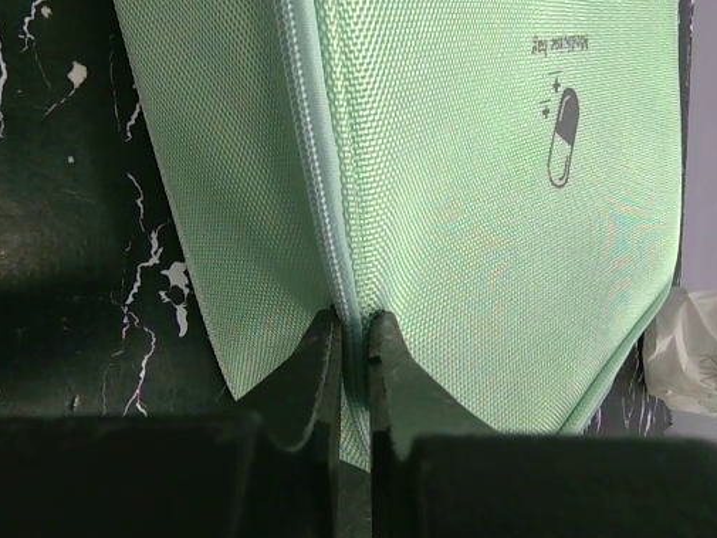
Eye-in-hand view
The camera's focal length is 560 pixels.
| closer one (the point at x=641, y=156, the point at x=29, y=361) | point at x=29, y=361 |
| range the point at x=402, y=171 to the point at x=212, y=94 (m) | 0.051 |
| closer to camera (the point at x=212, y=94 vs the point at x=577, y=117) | point at x=212, y=94 |
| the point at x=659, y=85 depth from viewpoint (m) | 0.271 |
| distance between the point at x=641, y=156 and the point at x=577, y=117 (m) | 0.069 |
